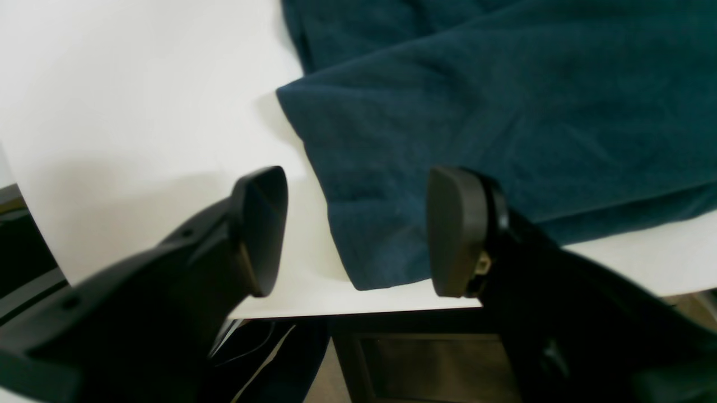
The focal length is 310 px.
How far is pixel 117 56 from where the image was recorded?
0.17 m

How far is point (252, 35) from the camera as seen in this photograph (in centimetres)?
14.4

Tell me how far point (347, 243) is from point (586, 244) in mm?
114

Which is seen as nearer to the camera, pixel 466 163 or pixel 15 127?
pixel 466 163

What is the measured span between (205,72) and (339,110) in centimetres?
7.8

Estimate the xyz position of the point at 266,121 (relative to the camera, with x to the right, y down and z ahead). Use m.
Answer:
(-0.051, -0.043, 0.158)

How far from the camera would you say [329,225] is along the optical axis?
0.17 meters

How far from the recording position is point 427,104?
13.2cm

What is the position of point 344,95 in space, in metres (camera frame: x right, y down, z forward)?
(-0.009, -0.049, 0.138)

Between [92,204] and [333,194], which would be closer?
[333,194]

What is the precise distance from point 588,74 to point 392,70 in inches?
2.93

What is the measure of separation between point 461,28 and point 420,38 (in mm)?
16

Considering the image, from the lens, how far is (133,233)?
22.0cm

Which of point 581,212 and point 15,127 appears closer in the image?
point 581,212

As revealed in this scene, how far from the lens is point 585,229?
0.13m

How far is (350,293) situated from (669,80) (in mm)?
171

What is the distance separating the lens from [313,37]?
5.32 inches

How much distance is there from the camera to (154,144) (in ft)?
0.61

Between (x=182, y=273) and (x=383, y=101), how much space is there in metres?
0.10

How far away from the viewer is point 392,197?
0.499 feet

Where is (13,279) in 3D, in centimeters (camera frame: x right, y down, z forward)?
(-80.0, 17.1, 67.5)
